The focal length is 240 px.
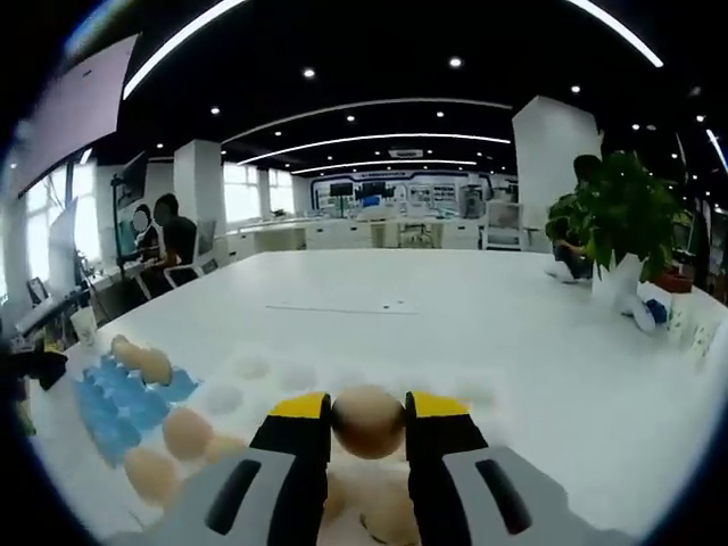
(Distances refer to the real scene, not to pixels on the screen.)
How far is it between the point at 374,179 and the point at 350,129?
1.559 meters

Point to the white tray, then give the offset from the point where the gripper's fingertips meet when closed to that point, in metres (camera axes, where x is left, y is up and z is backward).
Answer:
[273,381], offset (0.101, -0.039, -0.074)

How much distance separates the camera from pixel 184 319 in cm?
39.7

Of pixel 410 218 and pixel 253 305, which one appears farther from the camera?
pixel 410 218

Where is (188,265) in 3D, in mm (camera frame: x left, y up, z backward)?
(1416, 132, -1507)

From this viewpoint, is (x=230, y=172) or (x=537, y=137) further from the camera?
(x=230, y=172)

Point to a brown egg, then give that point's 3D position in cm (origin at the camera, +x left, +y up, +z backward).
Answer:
[369,421], at (-0.1, -6.0, -9.1)

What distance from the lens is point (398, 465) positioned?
11.5cm

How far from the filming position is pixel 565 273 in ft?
1.788

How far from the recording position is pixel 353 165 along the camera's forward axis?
555.8cm

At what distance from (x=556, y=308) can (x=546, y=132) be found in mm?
3192

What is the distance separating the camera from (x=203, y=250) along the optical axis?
171.8 centimetres

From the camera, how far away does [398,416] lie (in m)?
0.095

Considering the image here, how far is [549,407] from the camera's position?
0.538 feet

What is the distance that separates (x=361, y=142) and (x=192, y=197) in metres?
3.985

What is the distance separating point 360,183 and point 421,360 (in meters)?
6.035

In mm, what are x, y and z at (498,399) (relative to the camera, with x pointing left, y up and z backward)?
(-120, -108, -177)

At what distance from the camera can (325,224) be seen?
2716mm
